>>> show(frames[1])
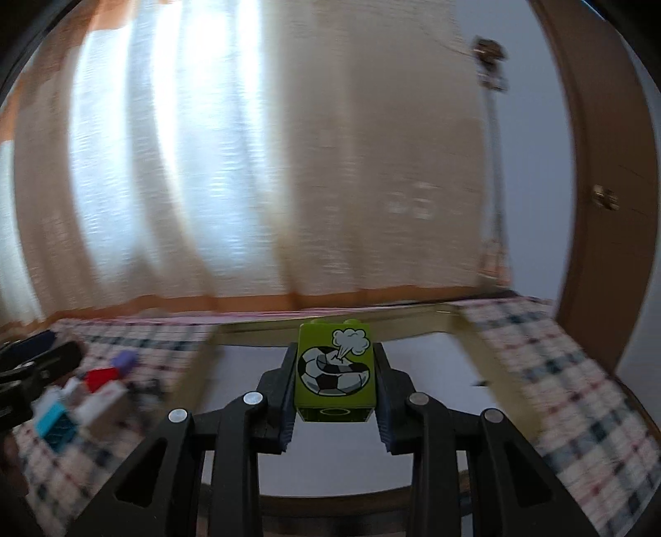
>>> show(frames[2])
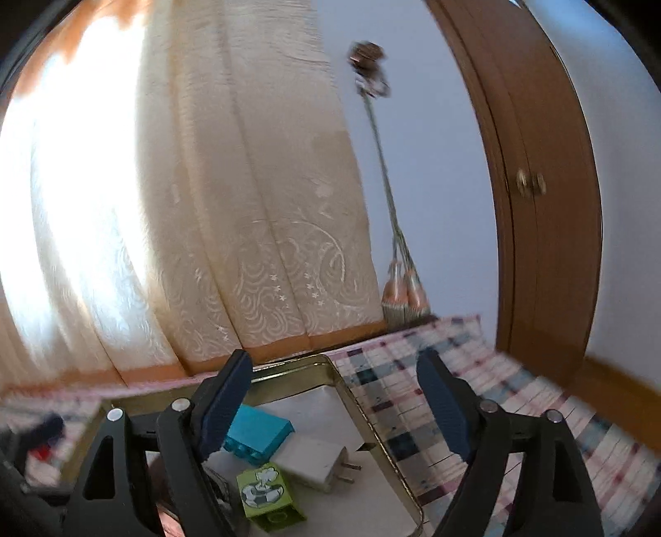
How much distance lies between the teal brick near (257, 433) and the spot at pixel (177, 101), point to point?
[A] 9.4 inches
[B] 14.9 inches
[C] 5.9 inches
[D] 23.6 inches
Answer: [B]
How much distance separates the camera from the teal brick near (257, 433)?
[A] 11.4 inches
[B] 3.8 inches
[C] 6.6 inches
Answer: [C]
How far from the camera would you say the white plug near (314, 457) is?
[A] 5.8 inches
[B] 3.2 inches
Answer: [A]
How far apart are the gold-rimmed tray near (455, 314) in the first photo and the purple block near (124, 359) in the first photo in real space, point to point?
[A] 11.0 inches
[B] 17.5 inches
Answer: [B]
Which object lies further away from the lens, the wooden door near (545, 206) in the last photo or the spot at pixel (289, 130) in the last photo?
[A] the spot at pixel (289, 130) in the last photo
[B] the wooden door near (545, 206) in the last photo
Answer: [B]
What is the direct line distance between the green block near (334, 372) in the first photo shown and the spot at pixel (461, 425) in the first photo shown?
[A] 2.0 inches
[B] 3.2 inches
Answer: [A]
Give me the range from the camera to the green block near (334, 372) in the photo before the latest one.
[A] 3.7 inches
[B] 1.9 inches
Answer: [A]
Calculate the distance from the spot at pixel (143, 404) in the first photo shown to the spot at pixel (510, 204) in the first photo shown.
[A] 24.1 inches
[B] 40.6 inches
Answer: [A]
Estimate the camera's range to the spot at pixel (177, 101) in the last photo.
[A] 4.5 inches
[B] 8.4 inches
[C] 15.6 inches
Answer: [B]
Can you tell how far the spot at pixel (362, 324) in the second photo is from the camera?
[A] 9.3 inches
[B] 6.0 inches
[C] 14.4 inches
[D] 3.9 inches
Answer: [C]
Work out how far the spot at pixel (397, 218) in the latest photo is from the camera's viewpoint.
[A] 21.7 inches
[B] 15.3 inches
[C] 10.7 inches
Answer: [B]
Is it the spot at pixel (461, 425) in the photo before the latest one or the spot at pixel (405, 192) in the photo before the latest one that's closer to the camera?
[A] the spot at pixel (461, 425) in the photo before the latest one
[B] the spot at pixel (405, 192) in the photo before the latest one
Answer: [A]
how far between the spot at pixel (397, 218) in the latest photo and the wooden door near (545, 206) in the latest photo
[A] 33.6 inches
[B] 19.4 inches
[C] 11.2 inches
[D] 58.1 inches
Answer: [B]
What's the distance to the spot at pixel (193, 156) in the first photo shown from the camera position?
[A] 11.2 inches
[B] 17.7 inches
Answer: [A]
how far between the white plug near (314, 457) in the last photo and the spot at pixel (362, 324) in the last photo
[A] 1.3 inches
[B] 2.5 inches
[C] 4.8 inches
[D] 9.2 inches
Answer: [D]
